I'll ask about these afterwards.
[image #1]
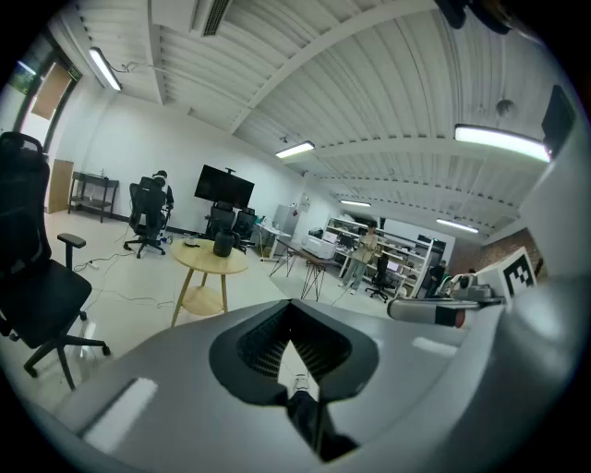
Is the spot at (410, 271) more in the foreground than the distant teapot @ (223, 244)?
No
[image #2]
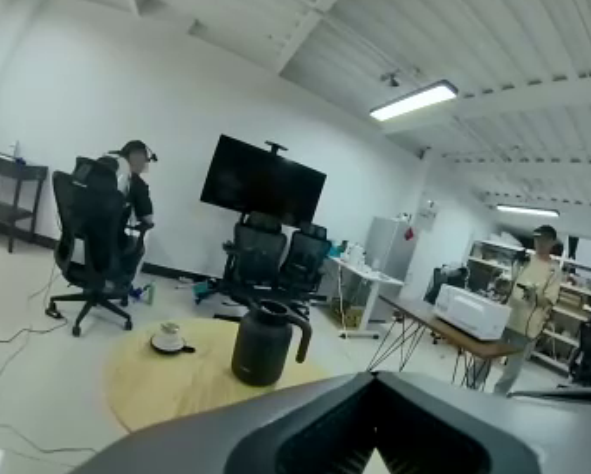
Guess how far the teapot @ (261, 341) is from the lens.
1.9 ft
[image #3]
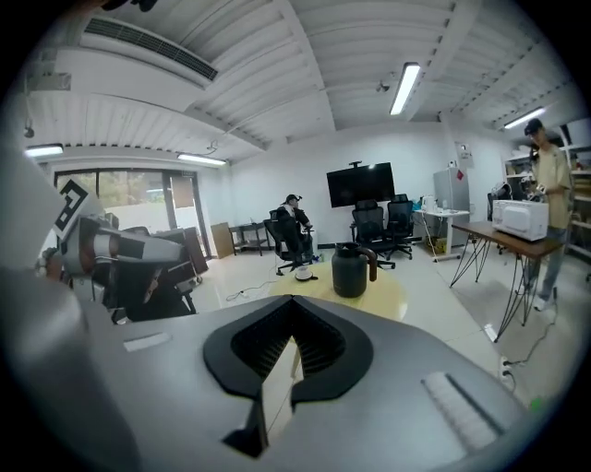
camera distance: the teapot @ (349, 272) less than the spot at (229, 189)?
Yes
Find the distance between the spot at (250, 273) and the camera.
8.4 ft
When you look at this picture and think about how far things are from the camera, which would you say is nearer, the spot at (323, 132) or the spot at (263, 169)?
The spot at (323, 132)
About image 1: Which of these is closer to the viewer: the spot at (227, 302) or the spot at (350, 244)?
The spot at (227, 302)
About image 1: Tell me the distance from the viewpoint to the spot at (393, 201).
13.4 ft
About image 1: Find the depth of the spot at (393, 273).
11.2 ft
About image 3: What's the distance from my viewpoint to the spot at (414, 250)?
7.2 ft
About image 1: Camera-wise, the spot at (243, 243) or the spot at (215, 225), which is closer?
The spot at (215, 225)
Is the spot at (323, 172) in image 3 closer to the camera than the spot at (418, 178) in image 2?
Yes
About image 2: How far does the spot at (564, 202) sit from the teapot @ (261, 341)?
17.1 ft
